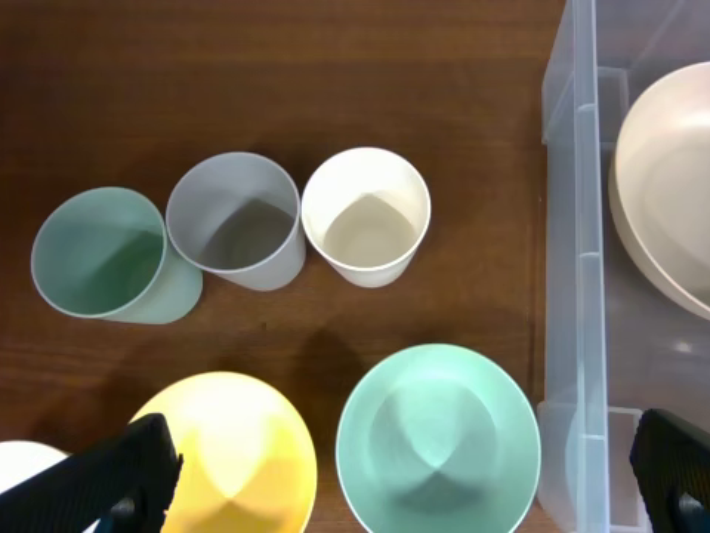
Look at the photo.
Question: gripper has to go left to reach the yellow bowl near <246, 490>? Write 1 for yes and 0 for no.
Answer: 1

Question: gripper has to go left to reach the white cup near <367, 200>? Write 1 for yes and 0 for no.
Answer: 1

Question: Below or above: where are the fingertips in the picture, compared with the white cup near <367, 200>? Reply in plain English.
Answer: The fingertips appear below the white cup near <367, 200> in the picture.

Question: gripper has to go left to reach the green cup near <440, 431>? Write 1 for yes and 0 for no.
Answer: 0

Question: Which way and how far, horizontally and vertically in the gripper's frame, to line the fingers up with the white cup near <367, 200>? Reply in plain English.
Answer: To line the gripper up with the white cup near <367, 200> in its own frame, it should move 3.0 cm to the left and 3.7 cm down.

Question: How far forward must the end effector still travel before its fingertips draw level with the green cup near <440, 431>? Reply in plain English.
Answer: In the pointing direction, the distance still to close between the jaws and the green cup near <440, 431> is 17.3 cm.

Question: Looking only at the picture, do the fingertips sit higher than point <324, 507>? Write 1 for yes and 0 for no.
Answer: 1.

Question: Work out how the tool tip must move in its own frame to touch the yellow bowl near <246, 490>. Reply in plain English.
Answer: Using the gripper's own axes, the move from the fingertips to the yellow bowl near <246, 490> is 10.6 cm to the left, 19.5 cm down and 14.5 cm forward.

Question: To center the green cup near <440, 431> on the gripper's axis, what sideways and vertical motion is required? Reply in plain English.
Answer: The alignment correction needed for the green cup near <440, 431> in gripper coordinates is 2.1 cm to the right and 17.1 cm down.

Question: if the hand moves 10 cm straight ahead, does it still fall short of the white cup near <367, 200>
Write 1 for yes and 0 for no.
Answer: 1

